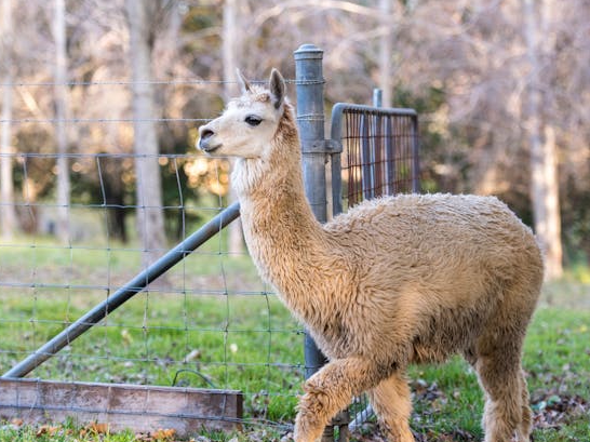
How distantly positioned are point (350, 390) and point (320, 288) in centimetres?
54

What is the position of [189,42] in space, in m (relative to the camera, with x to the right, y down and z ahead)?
(-2.81, -4.76, 24.25)

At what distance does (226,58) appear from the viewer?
19.4 m

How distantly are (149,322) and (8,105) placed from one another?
48.1 feet

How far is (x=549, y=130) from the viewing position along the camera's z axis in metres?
18.8

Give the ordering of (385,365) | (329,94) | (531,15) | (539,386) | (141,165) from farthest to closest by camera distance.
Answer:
(329,94) > (531,15) > (141,165) > (539,386) > (385,365)

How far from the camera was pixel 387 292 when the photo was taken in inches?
183

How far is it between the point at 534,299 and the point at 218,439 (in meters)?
2.01

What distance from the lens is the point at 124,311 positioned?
9333 mm

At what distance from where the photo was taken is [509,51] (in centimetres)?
1835

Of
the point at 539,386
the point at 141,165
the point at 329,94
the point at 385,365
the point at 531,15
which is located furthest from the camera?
the point at 329,94

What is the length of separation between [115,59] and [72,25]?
2310mm

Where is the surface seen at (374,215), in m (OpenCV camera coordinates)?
(0.43, -0.03, 4.93)

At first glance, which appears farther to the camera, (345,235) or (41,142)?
(41,142)

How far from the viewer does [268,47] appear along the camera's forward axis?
69.8 ft

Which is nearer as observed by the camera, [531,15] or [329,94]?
[531,15]

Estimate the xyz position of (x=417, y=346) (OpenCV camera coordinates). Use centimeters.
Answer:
(65, 66, 481)

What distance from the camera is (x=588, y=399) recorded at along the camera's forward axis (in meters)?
6.52

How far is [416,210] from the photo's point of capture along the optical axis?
4987mm

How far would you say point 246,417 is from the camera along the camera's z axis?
18.9 ft

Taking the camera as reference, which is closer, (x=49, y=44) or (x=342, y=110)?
(x=342, y=110)

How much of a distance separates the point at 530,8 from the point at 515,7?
148 cm

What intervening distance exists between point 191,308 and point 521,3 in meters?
12.1
